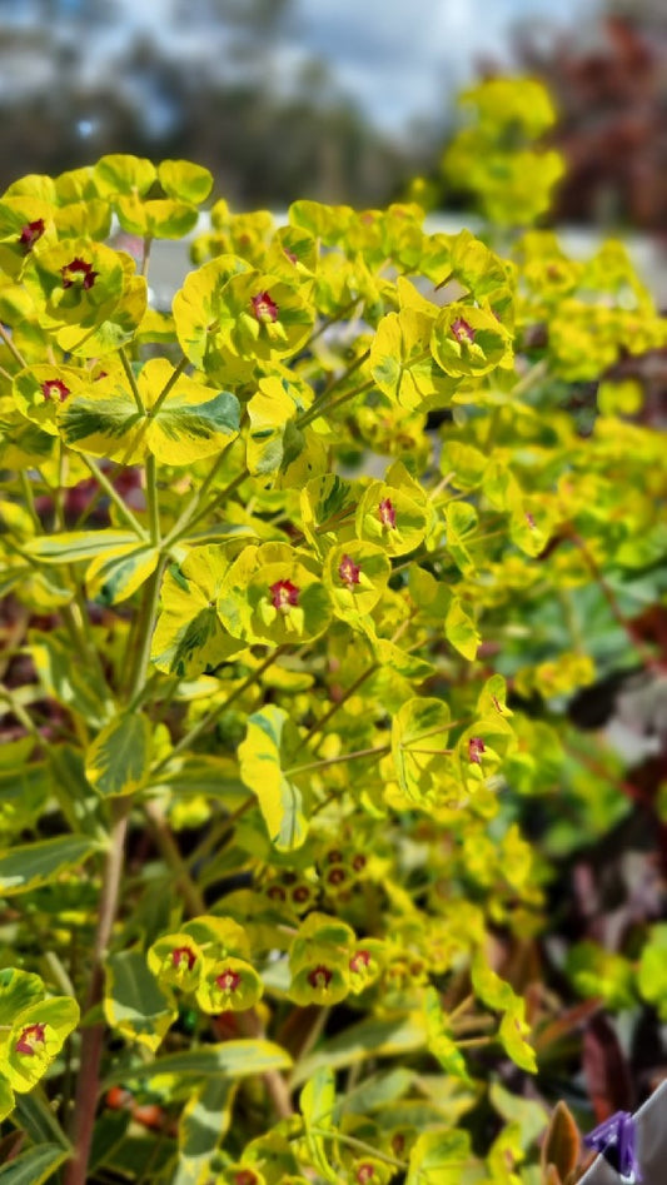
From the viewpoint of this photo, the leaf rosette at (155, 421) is 38.0 centimeters away.
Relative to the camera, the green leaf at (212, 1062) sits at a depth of 45.2 centimeters.
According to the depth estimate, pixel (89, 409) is 37.4 centimeters from the camera.
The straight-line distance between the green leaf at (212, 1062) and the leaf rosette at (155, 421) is 17.0 centimeters.
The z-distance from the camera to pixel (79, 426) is 37.4 centimeters.
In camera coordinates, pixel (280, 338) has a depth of 37.4 centimeters.
